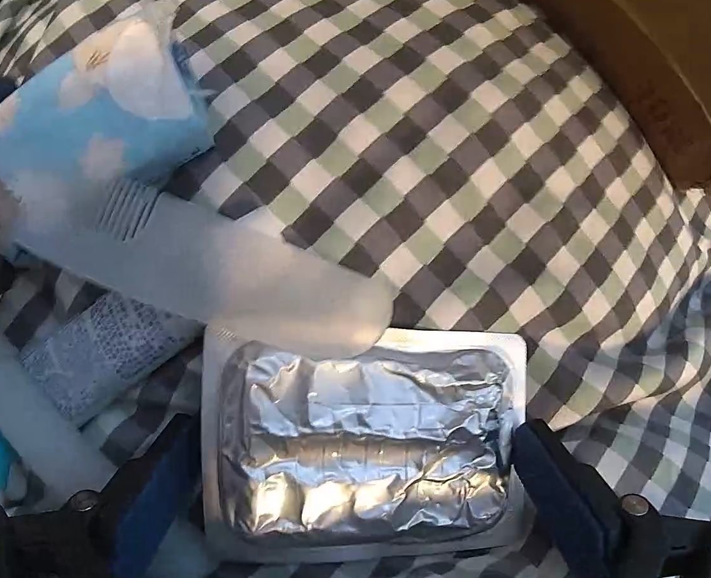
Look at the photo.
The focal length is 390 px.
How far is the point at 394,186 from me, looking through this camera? 4.5 inches.
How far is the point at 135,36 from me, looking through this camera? 3.3 inches.
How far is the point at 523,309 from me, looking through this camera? 4.5 inches.
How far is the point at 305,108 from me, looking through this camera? 4.4 inches.
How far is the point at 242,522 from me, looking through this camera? 3.4 inches.
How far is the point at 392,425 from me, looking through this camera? 3.9 inches.
